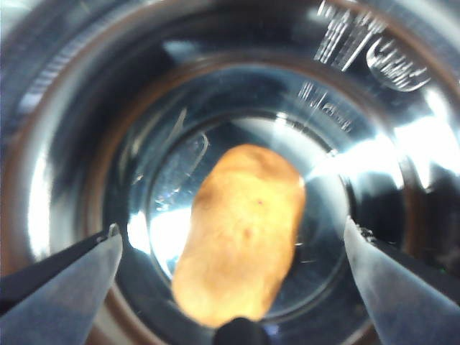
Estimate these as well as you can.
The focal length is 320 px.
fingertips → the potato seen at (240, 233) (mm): 14
